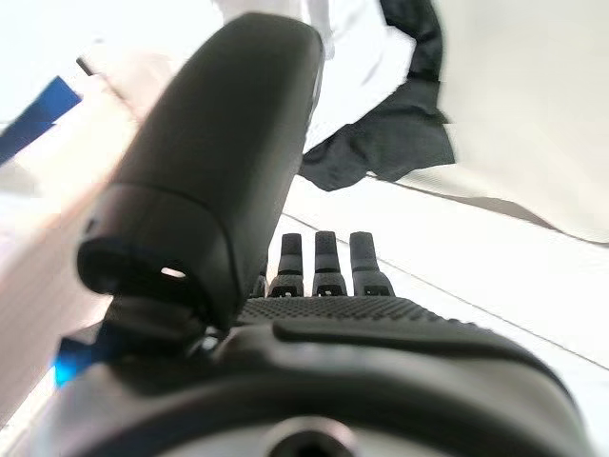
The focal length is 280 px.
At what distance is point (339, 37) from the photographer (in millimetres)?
235

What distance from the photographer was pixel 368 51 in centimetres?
23.5

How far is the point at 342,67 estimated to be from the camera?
0.25 metres

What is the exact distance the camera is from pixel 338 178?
412mm

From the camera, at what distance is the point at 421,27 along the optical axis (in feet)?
0.74

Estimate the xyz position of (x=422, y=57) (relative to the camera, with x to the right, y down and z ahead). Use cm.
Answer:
(12.1, -14.6, 24.7)

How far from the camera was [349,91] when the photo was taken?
26.4cm

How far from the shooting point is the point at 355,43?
0.23 m

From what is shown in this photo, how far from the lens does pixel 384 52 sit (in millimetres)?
234

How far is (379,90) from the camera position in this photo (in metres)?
0.26
